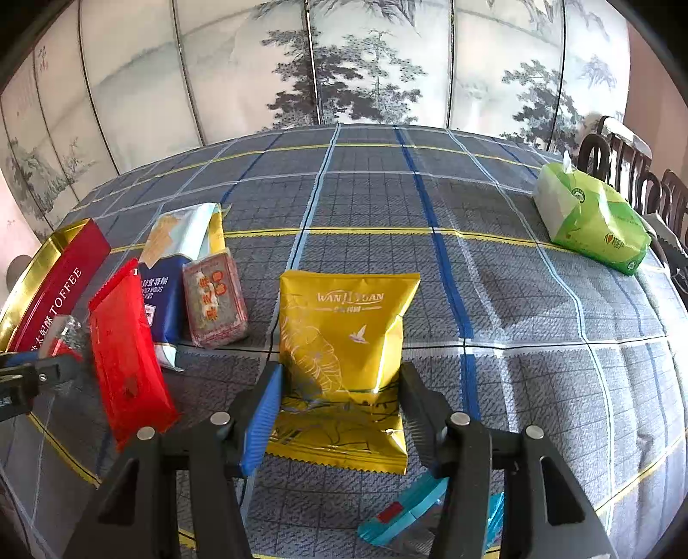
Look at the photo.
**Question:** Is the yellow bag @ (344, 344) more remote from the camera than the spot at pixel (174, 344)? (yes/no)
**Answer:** No

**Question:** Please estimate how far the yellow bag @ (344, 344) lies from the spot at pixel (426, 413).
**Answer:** Approx. 4.5 centimetres

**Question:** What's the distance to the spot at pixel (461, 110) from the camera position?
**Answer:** Approx. 73.8 centimetres

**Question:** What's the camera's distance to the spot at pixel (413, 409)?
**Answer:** Approx. 8.6 centimetres

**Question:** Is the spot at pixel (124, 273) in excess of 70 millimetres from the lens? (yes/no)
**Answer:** Yes

